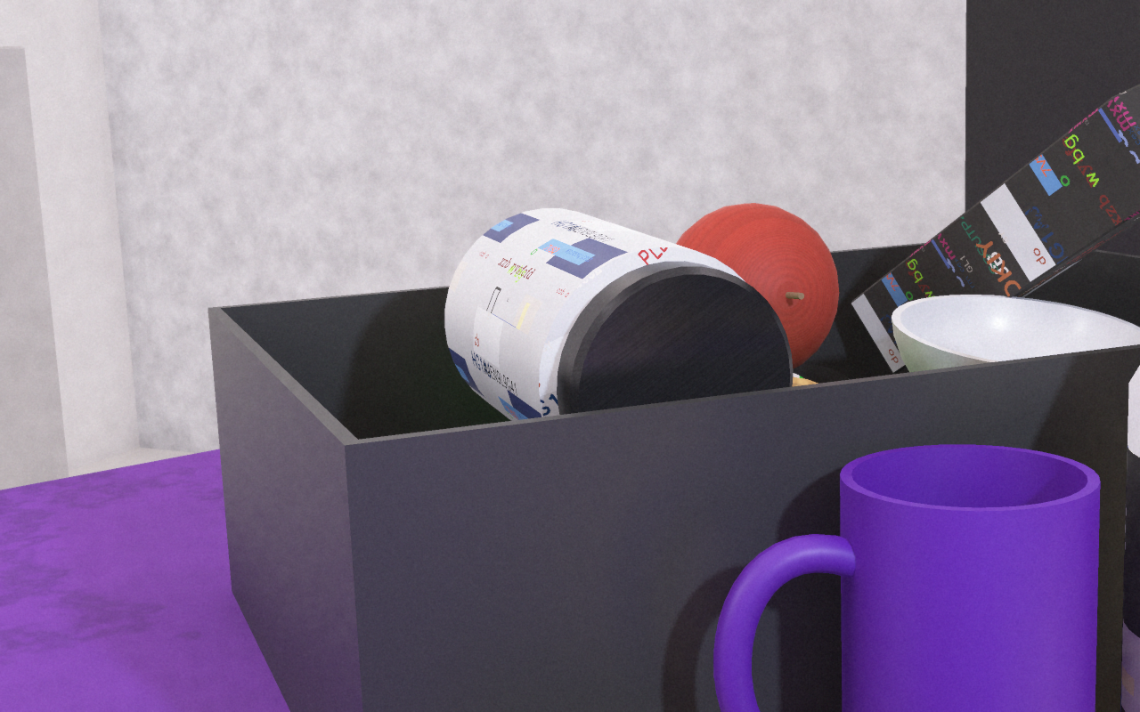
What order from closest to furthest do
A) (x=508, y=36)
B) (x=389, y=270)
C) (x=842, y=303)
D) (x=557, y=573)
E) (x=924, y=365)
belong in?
(x=557, y=573) < (x=924, y=365) < (x=842, y=303) < (x=508, y=36) < (x=389, y=270)

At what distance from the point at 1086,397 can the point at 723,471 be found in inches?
4.74

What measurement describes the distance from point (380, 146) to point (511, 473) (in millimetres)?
3284

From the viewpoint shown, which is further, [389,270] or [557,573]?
[389,270]

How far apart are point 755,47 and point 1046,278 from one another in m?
2.621

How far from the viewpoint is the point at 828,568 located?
40.5 cm

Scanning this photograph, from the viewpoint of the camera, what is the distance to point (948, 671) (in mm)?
390

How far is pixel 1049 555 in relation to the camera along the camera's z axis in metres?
0.384

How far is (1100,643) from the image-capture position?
1.600 ft

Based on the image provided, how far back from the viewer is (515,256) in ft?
1.672

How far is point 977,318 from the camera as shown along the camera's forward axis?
0.617 meters

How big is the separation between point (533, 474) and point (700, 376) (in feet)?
0.217

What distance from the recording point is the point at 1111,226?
0.558 metres

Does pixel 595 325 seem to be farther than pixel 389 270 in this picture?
No

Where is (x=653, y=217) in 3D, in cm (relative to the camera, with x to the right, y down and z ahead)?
(17.7, -29.5, 334.1)

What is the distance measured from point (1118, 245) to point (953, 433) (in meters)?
0.776

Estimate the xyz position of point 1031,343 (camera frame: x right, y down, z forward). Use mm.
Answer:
(180, -5, 613)

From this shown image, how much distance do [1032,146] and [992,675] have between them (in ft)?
2.948

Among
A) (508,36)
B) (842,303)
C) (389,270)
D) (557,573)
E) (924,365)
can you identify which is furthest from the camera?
(389,270)

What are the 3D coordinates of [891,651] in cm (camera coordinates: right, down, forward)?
(8.2, 7.5, 39.8)

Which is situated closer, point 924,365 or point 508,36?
point 924,365

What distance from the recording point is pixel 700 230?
1.987 feet

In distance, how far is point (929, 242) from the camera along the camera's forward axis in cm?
64.4
